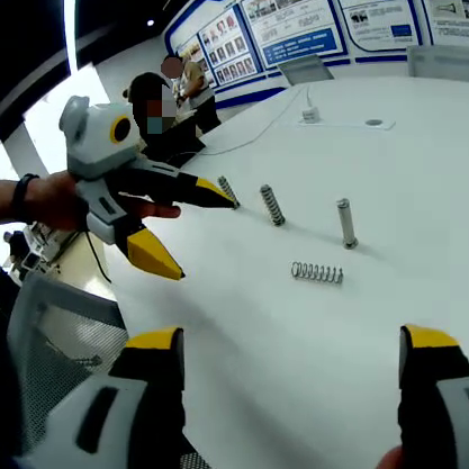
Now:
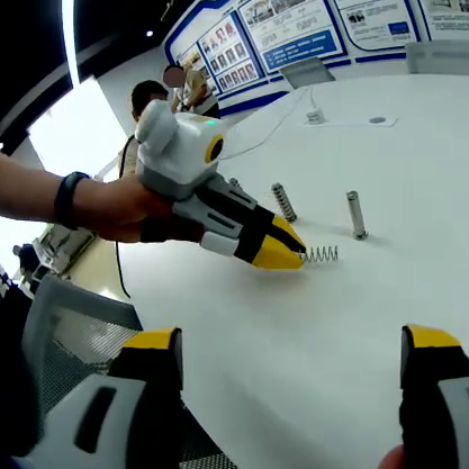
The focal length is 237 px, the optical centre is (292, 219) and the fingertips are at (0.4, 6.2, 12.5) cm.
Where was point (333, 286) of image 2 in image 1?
[321, 295]
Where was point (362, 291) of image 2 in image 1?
[351, 303]
